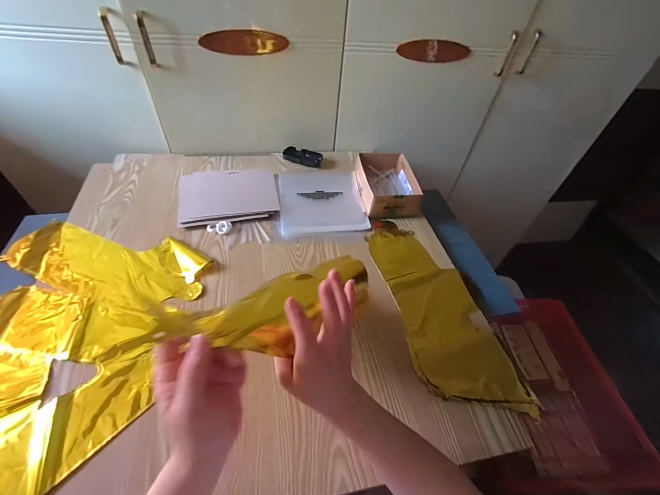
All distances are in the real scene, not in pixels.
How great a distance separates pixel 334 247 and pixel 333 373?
0.40 meters

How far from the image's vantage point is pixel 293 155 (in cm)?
87.7

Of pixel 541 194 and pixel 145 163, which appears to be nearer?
pixel 145 163

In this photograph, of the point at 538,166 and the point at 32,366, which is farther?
the point at 538,166

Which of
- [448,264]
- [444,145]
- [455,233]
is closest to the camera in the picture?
[448,264]

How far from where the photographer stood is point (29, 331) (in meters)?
0.49

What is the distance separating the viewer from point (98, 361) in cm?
47.2

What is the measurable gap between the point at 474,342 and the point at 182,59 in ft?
2.79

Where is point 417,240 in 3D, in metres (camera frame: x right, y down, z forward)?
(0.201, -0.015, 0.704)

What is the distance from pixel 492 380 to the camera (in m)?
0.51

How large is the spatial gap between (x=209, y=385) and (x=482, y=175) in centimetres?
177.0

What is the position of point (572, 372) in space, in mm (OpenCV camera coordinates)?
(758, 391, 958)

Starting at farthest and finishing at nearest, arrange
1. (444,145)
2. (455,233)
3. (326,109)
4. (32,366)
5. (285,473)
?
(444,145), (326,109), (455,233), (32,366), (285,473)

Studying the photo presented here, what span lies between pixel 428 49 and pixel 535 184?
1.08 m

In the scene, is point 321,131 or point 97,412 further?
point 321,131

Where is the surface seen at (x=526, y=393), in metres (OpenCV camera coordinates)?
(0.326, 0.242, 0.507)

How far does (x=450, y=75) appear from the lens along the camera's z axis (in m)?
0.86

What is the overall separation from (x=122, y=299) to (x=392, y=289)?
499mm

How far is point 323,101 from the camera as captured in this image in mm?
847

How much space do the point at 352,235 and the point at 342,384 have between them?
1.416ft

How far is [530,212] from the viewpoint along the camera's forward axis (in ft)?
5.34

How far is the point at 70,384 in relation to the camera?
448 millimetres

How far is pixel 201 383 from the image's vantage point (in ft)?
0.77
